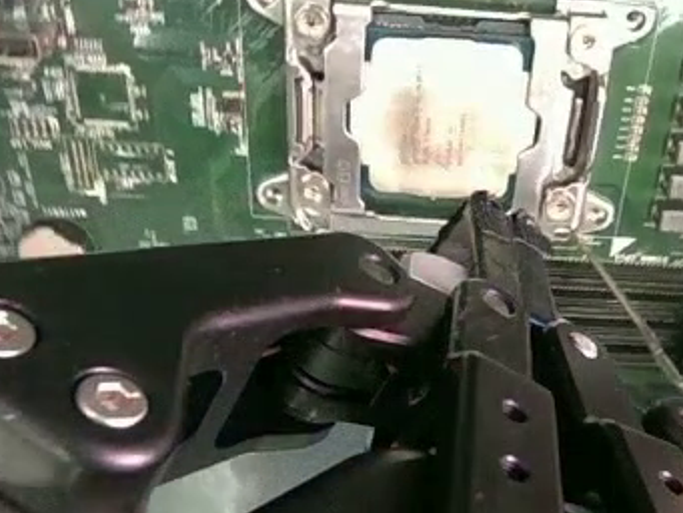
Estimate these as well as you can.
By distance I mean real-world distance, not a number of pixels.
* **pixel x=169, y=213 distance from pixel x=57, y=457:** 0.180 metres.
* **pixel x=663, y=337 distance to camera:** 0.240 metres.
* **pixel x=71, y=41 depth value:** 0.218 metres.
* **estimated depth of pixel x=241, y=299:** 0.092 metres.
